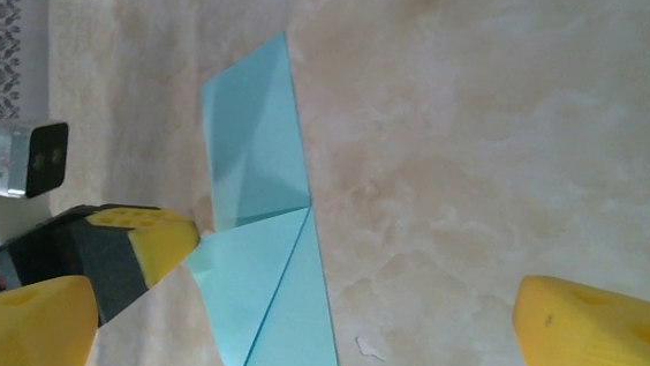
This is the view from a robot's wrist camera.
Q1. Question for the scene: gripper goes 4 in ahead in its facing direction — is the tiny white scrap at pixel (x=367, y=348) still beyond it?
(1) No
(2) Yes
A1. 1

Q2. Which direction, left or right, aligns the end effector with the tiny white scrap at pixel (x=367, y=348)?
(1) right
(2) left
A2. 1

